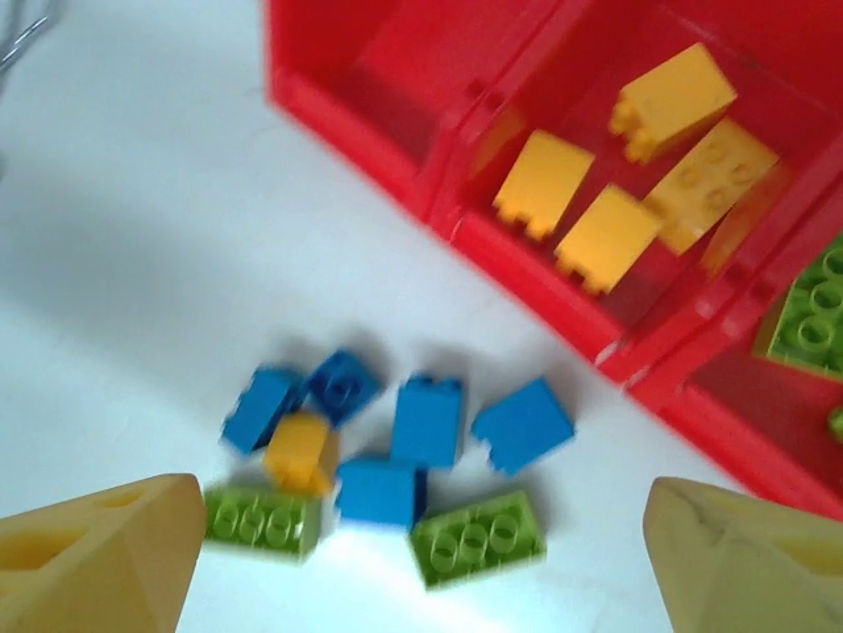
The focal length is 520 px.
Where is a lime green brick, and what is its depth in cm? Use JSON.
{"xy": [800, 335], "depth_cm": 22.3}
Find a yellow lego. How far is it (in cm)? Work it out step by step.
Pixel: (682, 95)
Edge pixels: (648, 71), (687, 135)
Size in the image = sqrt((687 - 648)**2 + (135 - 71)**2) = 75 px
Physical size ~ 3.5 cm
Distance from the camera = focal length * physical size / size in the image = 520 * 3.5 / 75 = 24.3 cm
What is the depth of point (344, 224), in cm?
30.5
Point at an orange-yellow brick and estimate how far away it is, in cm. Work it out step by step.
Pixel: (303, 451)
Edge pixels: (294, 493), (310, 413)
Size in the image = sqrt((310 - 294)**2 + (493 - 413)**2) = 82 px
Physical size ~ 4.6 cm
Distance from the camera = focal length * physical size / size in the image = 520 * 4.6 / 82 = 29.2 cm
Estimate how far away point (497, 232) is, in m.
0.24
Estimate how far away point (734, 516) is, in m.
0.07
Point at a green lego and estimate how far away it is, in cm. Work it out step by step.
Pixel: (484, 537)
Edge pixels: (415, 556), (536, 523)
Size in the image = sqrt((536 - 415)**2 + (556 - 523)**2) = 125 px
Physical size ~ 6.3 cm
Distance from the camera = focal length * physical size / size in the image = 520 * 6.3 / 125 = 26.2 cm
